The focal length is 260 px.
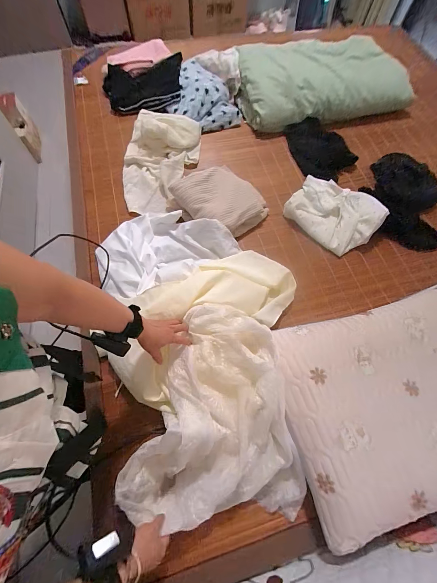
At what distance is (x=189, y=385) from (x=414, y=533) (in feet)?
1.677

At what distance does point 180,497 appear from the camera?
1.663 feet

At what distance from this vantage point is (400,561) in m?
0.441

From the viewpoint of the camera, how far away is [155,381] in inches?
22.59

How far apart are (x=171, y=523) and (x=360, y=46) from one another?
1.730 metres

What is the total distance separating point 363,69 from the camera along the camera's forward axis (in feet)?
3.515

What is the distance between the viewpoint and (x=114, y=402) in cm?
60.9

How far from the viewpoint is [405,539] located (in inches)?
18.92

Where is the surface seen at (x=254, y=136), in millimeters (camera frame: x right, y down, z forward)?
(142, -608, 1004)

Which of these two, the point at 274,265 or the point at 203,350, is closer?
the point at 203,350

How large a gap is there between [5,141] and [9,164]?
11.6 centimetres

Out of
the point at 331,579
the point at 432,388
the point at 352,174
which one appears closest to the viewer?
the point at 331,579

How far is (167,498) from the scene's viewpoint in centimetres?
50.7

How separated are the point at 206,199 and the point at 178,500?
2.442 feet

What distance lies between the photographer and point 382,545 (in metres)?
0.484

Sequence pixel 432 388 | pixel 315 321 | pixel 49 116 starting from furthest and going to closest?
1. pixel 49 116
2. pixel 315 321
3. pixel 432 388

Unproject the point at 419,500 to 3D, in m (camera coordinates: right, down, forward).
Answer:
(0.368, 0.382, 0.468)

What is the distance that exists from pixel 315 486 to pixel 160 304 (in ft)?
1.630

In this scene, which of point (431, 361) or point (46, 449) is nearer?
point (46, 449)

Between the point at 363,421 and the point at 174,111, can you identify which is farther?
the point at 174,111

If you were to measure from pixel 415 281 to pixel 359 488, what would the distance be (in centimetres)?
58.8

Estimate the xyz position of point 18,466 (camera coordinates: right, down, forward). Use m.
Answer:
(-0.140, 0.123, 0.179)

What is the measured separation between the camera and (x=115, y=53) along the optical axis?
3.638 feet
